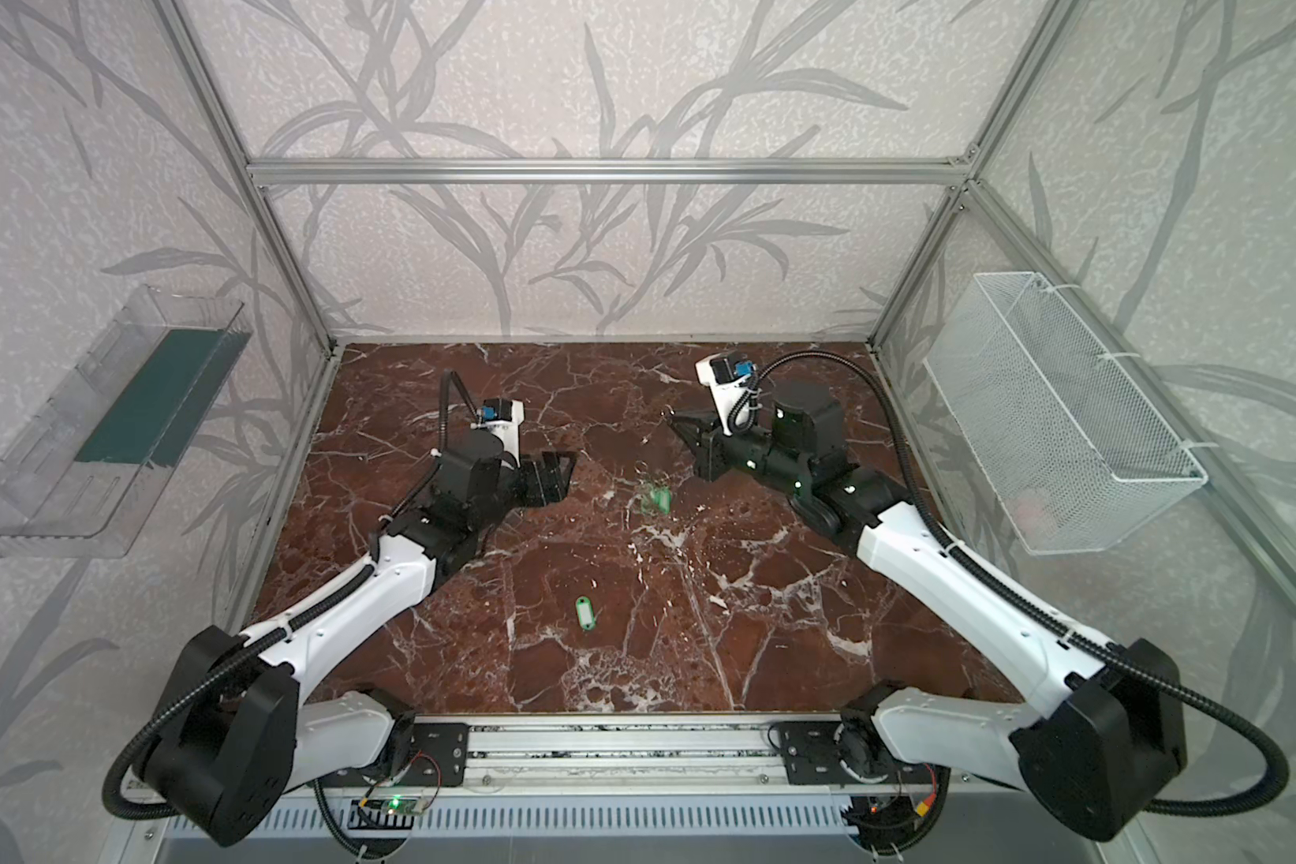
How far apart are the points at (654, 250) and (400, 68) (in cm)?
53.1
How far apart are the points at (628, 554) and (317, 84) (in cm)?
87.2
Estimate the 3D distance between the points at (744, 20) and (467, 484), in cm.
74.5
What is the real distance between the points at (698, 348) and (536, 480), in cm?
63.1
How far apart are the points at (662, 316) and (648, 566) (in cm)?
54.9
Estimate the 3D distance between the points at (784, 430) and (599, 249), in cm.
62.9
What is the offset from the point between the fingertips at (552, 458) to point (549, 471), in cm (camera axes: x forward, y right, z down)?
-9.6, 0.0, 0.6
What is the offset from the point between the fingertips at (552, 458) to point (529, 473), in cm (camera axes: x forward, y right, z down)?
-10.3, -2.4, 0.7
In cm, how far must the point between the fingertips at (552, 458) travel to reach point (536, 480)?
10.9
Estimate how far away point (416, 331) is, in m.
1.272
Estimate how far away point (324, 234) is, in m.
1.084
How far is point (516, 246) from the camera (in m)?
1.110
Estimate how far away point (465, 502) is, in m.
0.634
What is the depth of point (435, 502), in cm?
65.3
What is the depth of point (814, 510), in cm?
57.1
